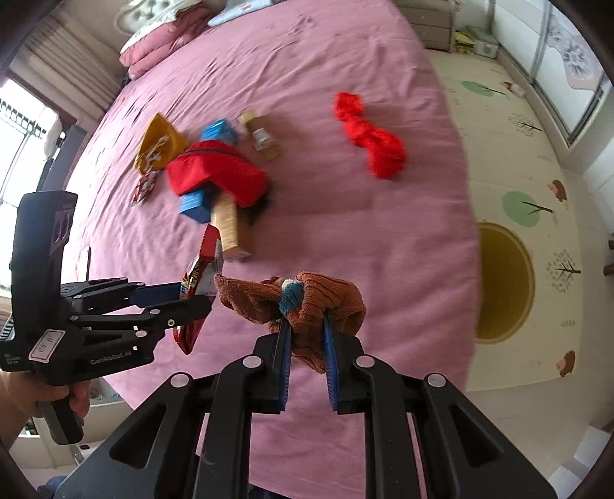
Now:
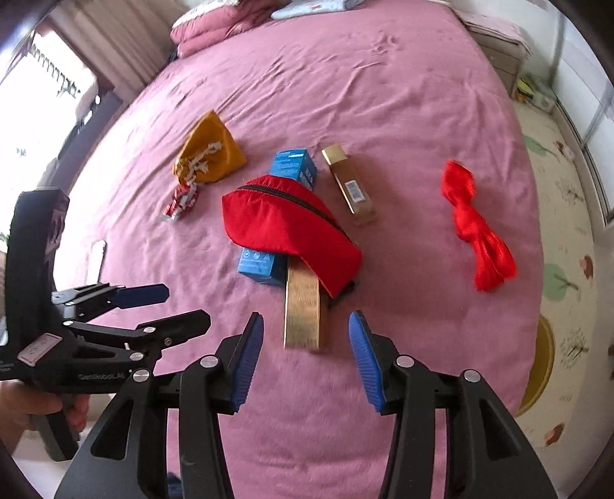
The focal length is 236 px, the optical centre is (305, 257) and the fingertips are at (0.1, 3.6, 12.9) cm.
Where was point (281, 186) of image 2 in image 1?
[204, 146]
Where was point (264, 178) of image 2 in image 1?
[194, 145]
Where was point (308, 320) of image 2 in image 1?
[227, 228]
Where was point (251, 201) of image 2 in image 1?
[183, 161]
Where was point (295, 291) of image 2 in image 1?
[218, 211]
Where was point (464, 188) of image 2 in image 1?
[353, 106]
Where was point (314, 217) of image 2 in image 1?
[227, 157]
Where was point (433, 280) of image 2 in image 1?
[335, 183]
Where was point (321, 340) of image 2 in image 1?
[241, 243]
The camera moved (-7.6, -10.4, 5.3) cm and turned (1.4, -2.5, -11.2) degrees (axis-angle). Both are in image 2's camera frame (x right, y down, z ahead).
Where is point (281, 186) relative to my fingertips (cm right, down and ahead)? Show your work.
Match in image 1: (204, 146)
Lens distortion: too large to triangulate
Estimated depth ≈ 26.4 cm
Right of the camera ≈ -2.8 cm
Down from the camera ≈ -8.2 cm
Offset = (right, down, depth) - fingertips = (-2.8, -8.2, 26.4) - (0.1, 3.6, 12.9) = (-2.9, -11.8, 13.5) cm
Would closing now pinch that exact spot? no
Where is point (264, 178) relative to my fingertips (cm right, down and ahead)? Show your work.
Match in image 1: (194, 145)
Lens distortion: too large to triangulate
Estimated depth ≈ 27.6 cm
Right of the camera ≈ -5.1 cm
Down from the camera ≈ -9.8 cm
Offset = (right, down, depth) - fingertips = (-5.1, -9.8, 27.6) - (0.1, 3.6, 12.9) = (-5.2, -13.4, 14.7) cm
Would closing now pinch that exact spot? no
